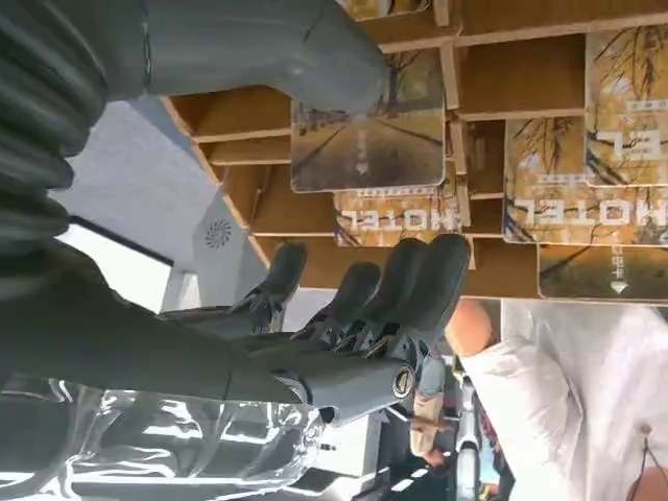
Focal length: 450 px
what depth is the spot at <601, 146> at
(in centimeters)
12.5 centimeters

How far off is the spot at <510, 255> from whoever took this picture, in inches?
7.7 inches

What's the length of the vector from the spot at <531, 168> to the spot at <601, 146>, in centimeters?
2.9 centimeters

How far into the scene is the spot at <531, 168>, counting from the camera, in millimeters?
152 millimeters

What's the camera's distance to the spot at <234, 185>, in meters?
0.207 meters

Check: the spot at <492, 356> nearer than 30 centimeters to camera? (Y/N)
N

